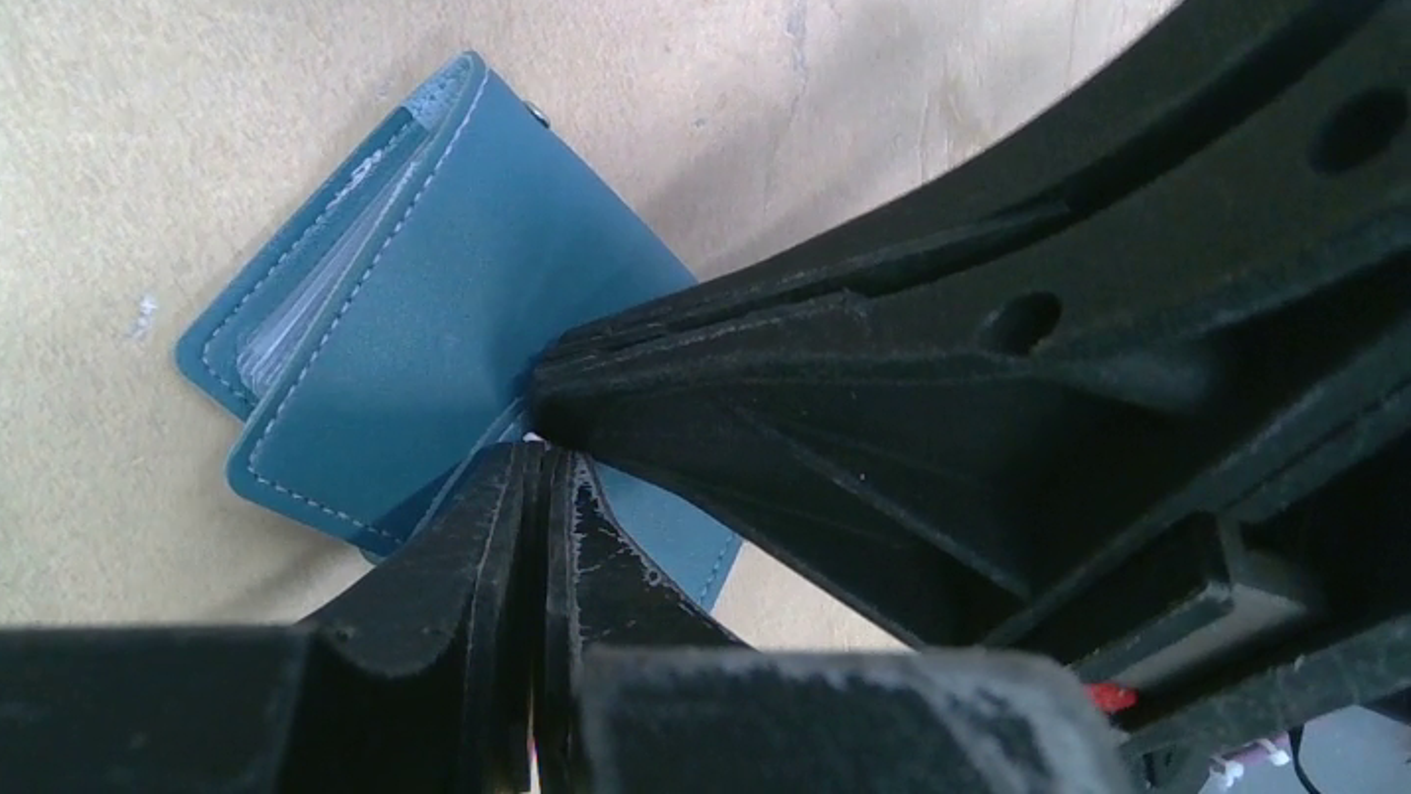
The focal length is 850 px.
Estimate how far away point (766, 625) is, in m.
0.225
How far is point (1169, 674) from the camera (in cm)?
10.5
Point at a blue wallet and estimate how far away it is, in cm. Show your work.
Pixel: (466, 245)
Edges: (230, 481), (581, 161)
Size in the image = √((581 − 230)² + (481 − 161)²) = 475 px
Actual size ≈ 7.9 cm
Depth = focal length × actual size ÷ size in the image = 850 × 7.9 ÷ 475 = 14.1 cm
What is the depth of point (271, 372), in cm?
13.8
